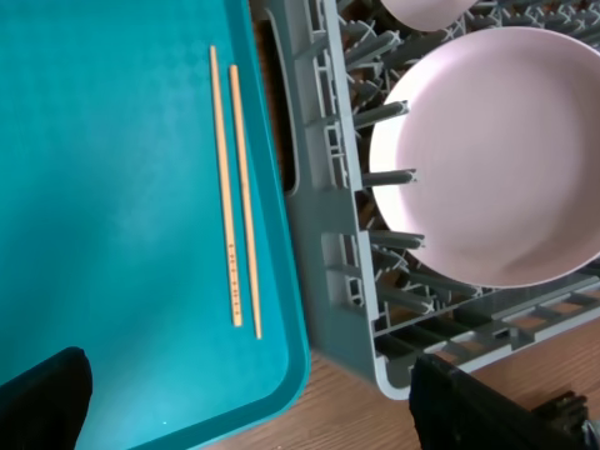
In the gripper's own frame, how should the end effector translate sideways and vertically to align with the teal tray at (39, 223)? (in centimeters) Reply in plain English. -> You'd move 16.0 cm left and 6.0 cm down.
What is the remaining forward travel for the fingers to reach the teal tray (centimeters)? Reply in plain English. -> 20.3 cm ahead.
